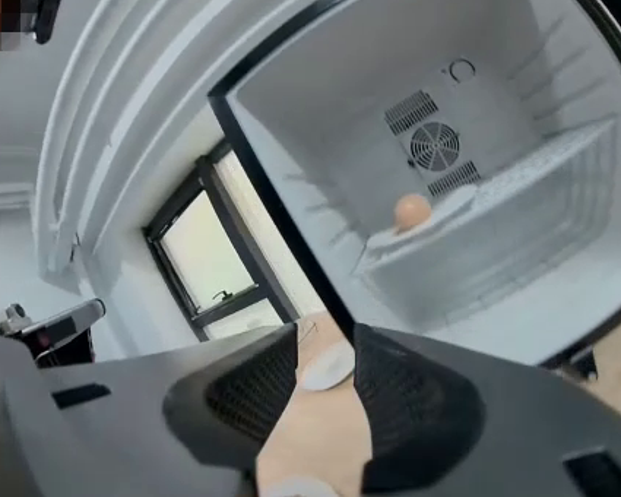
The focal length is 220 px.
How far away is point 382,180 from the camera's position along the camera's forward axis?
34.9 cm

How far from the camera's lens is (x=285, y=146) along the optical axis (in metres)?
0.24

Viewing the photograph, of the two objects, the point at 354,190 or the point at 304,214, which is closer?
the point at 304,214

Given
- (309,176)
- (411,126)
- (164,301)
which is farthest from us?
(164,301)

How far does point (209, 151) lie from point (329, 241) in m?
1.30

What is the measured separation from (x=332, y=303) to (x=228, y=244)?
1261 mm

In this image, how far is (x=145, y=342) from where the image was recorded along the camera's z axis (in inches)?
62.78

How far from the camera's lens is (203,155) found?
1.21m

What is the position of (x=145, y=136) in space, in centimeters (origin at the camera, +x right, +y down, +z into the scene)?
(-94.3, -58.9, 99.2)

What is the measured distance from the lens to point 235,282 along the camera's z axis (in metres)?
1.43

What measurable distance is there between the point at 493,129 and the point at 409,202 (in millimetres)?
222

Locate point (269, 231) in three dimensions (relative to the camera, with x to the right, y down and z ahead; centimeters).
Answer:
(-23.1, -9.2, 123.8)

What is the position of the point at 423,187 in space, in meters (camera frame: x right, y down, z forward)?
(0.187, -0.098, 0.329)

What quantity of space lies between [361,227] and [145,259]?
1.84 meters

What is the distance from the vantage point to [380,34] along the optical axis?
0.571 feet

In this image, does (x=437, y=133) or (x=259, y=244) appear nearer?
(x=437, y=133)

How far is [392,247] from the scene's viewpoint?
21.8 cm

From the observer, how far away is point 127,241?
1481 millimetres

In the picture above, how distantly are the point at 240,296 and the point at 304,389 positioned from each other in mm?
1019

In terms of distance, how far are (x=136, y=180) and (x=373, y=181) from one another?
1.44 m

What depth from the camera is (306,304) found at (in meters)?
1.28

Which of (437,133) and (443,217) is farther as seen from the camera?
(437,133)

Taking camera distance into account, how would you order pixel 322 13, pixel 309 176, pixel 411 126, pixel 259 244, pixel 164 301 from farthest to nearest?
1. pixel 164 301
2. pixel 259 244
3. pixel 411 126
4. pixel 309 176
5. pixel 322 13
